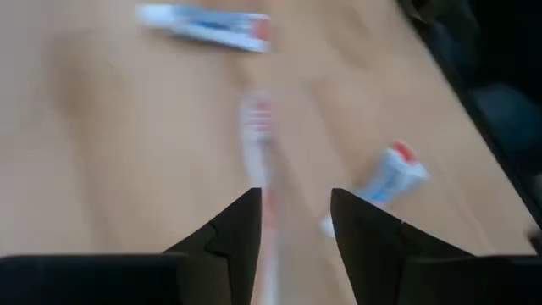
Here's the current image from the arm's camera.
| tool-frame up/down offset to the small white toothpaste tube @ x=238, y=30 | Up by 3 inches. |
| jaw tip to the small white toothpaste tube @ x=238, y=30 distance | 7 inches. |
